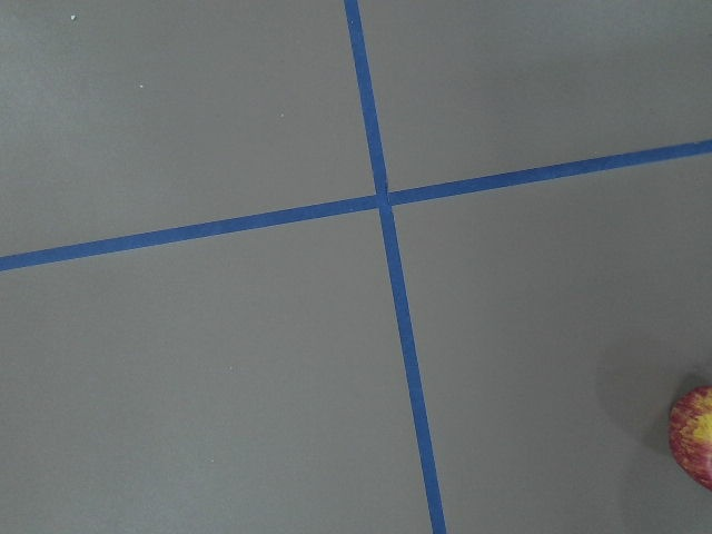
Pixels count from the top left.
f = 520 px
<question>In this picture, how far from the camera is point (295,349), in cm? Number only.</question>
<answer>37.9</answer>
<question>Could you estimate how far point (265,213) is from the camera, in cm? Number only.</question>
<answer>37.8</answer>
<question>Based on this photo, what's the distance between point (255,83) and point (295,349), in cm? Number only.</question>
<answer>19.6</answer>
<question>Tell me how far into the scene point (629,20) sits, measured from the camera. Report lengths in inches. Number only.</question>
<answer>14.9</answer>
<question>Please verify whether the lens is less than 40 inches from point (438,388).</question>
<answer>yes</answer>
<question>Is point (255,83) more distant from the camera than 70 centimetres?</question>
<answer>no</answer>
